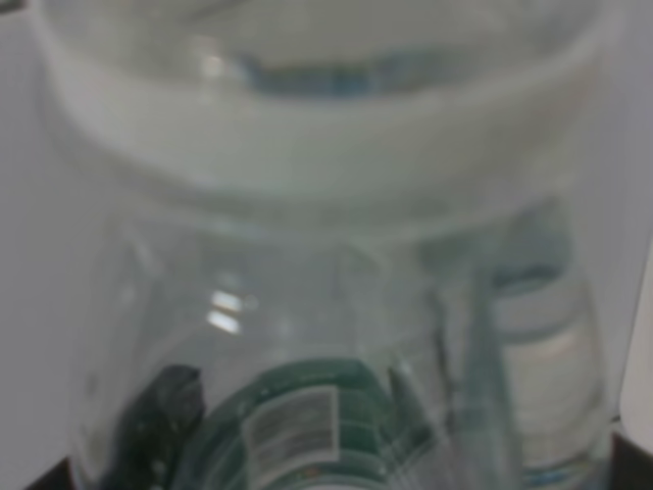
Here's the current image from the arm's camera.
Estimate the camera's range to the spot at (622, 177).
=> About 33.4 centimetres.
